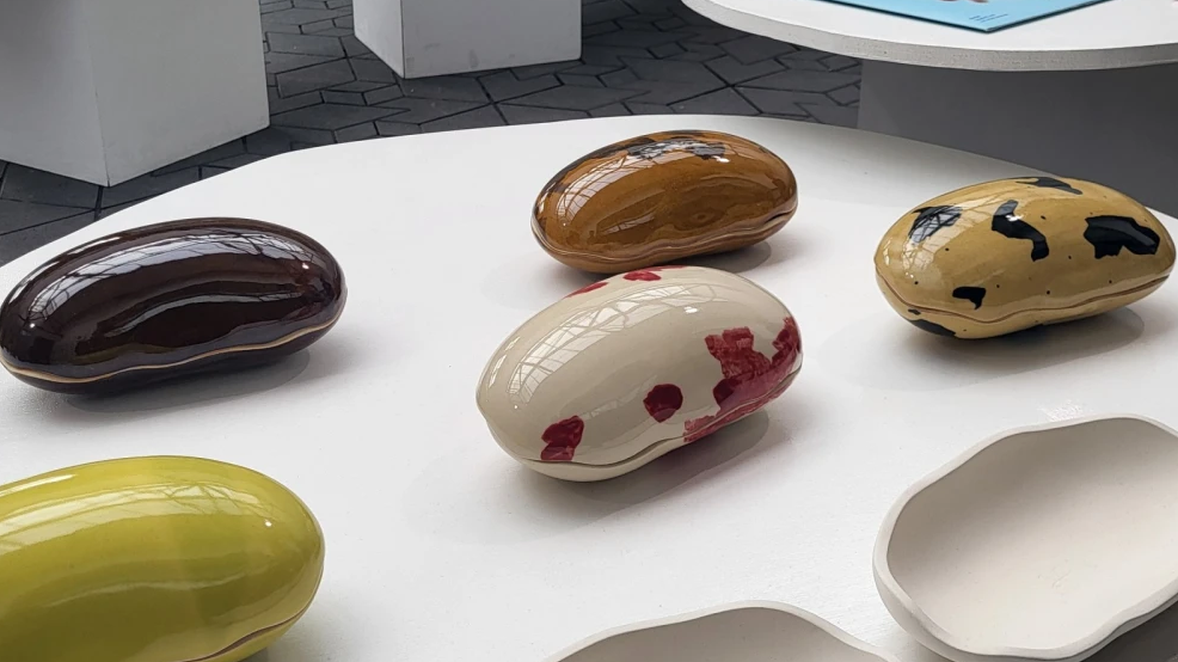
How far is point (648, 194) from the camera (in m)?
0.918
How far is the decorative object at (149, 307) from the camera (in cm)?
81.5
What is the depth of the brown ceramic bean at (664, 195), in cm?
96.2
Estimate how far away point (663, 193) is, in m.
0.918
